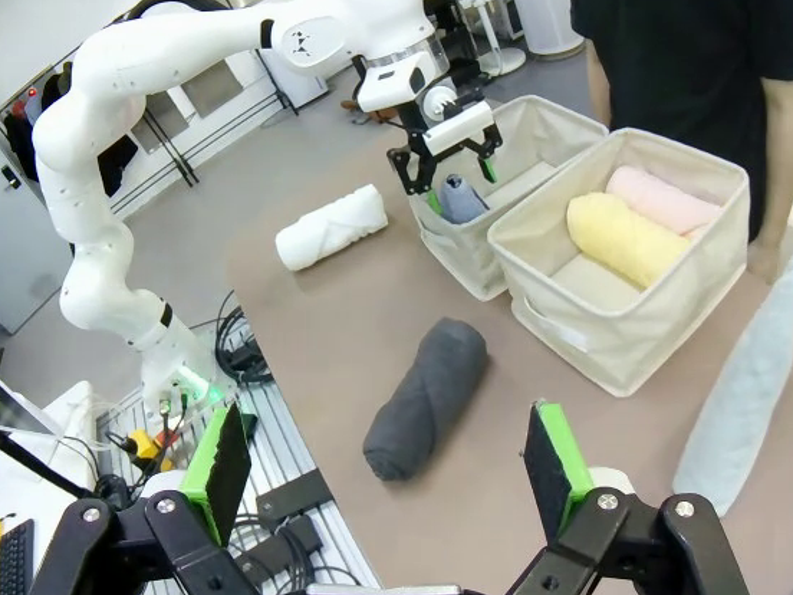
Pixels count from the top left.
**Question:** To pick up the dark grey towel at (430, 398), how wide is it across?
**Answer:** About 0.079 m across.

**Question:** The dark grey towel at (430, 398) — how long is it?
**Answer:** 0.208 m end to end.

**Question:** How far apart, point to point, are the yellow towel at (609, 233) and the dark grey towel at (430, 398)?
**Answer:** The distance is about 0.314 m.

